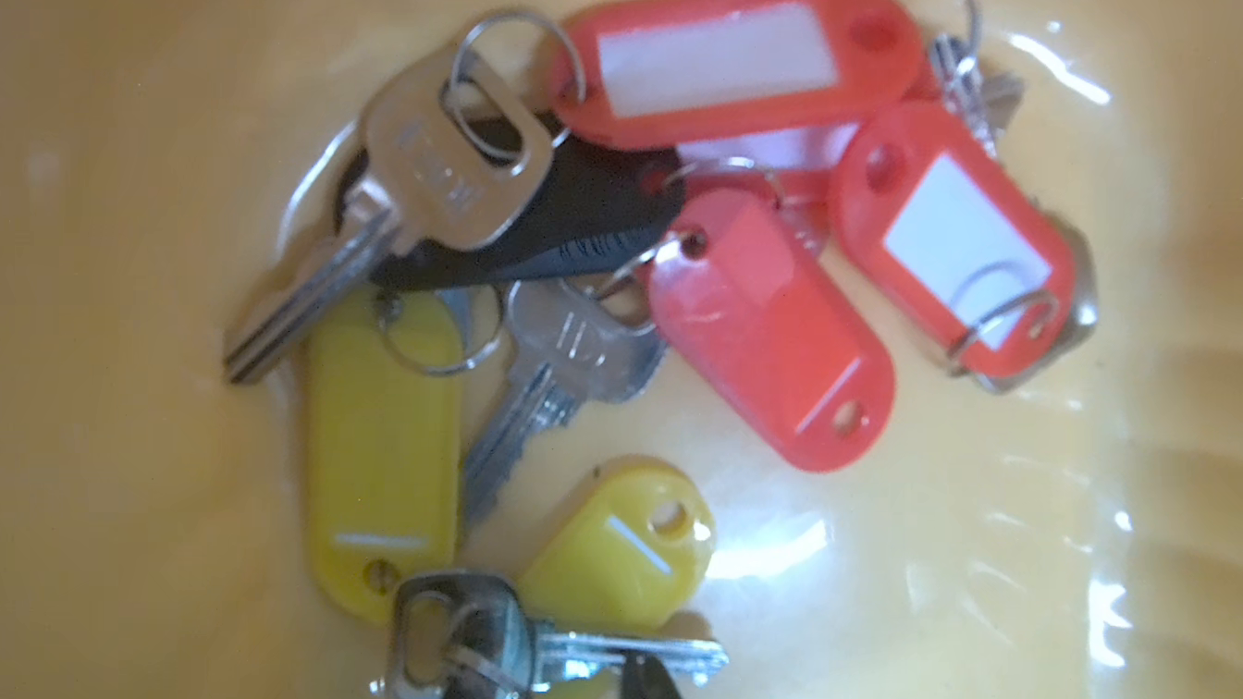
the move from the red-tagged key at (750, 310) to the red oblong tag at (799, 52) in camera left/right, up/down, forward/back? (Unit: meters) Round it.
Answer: right 0.01; up 0.03; back 0.00
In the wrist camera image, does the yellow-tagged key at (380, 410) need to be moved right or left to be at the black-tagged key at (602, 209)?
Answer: right
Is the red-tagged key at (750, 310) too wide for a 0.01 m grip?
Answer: yes
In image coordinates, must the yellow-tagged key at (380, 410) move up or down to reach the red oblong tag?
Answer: up
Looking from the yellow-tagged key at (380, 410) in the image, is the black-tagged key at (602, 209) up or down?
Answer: up
